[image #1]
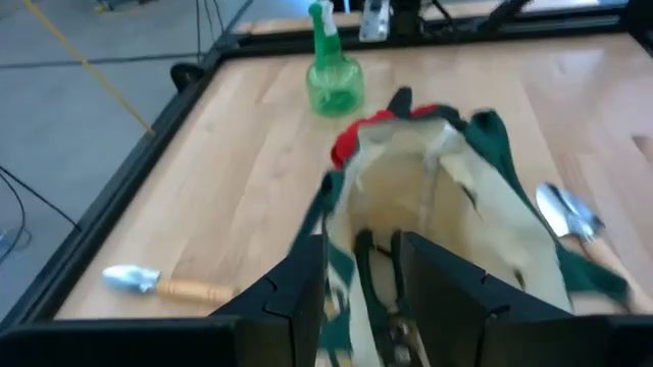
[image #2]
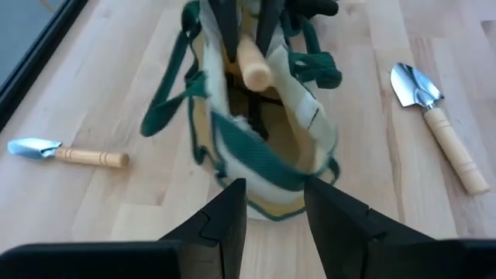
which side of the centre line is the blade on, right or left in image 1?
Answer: right
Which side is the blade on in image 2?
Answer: left
